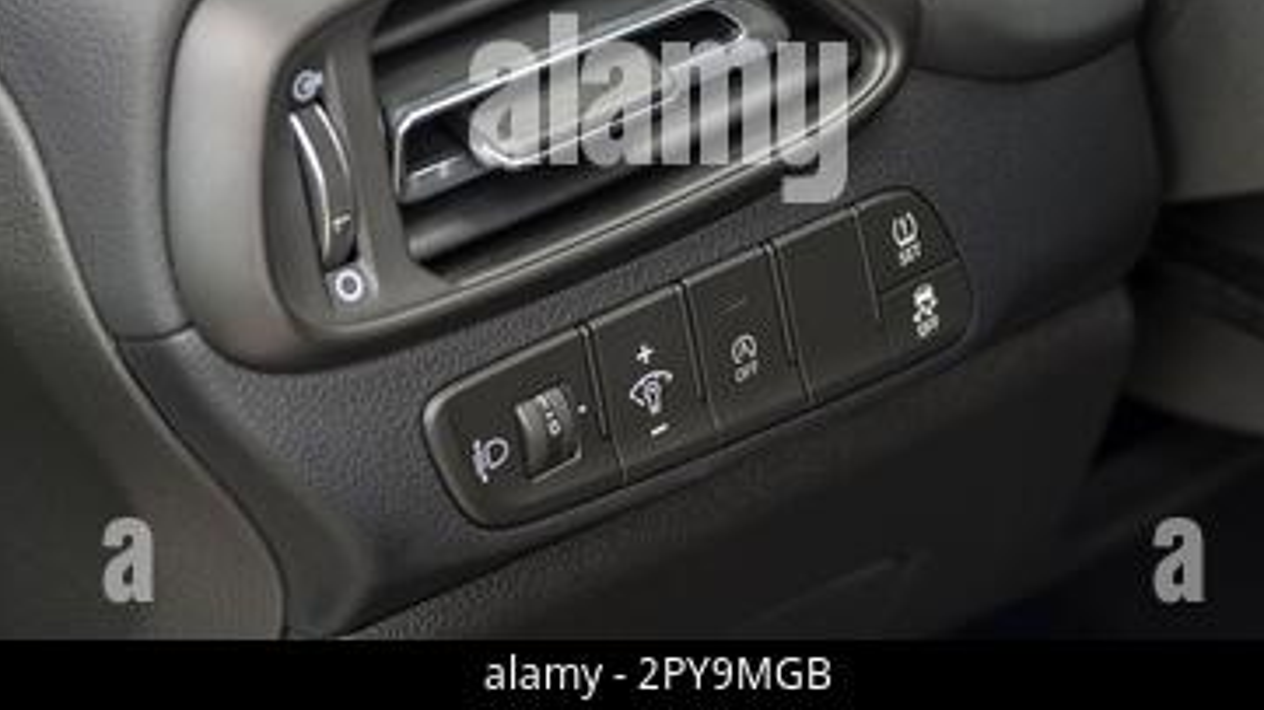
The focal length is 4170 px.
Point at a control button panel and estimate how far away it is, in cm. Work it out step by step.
Location: (705, 361)
Opposite edges: (446, 473), (950, 257)
Size in the image = sqrt((950 - 446)^2 + (473 - 257)^2) = 548 px
Actual size ≈ 12.5 cm
Depth = focal length * actual size / size in the image = 4170 * 12.5 / 548 = 95.1 cm
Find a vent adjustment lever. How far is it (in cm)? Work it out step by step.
Location: (327, 183)
Opposite edges: (309, 106), (341, 264)
Size in the image = sqrt((341 - 309)^2 + (264 - 106)^2) = 161 px
Actual size ≈ 3.5 cm
Depth = focal length * actual size / size in the image = 4170 * 3.5 / 161 = 90.7 cm
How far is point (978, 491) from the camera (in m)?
1.067
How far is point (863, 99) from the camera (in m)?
0.956
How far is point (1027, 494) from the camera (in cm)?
108.6
